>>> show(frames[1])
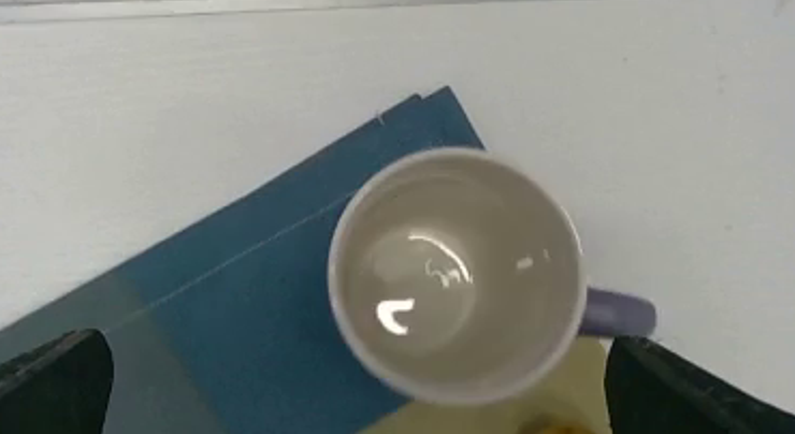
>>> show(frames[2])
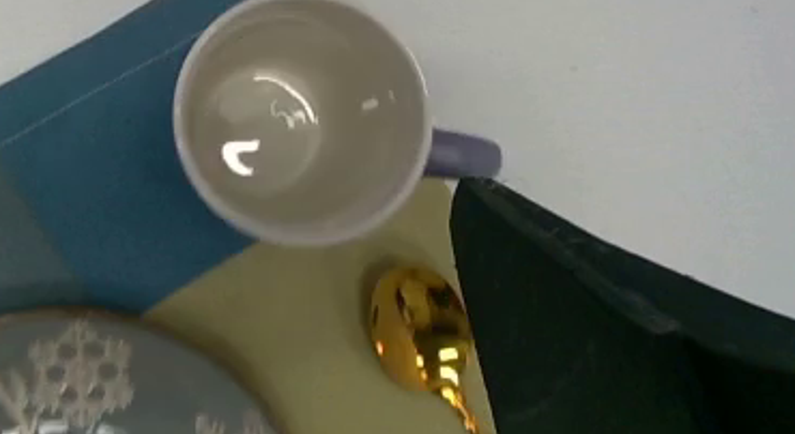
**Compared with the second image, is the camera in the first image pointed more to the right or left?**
left

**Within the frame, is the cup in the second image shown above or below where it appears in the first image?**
above

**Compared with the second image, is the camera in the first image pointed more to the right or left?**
left

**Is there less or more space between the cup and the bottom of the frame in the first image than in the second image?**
less

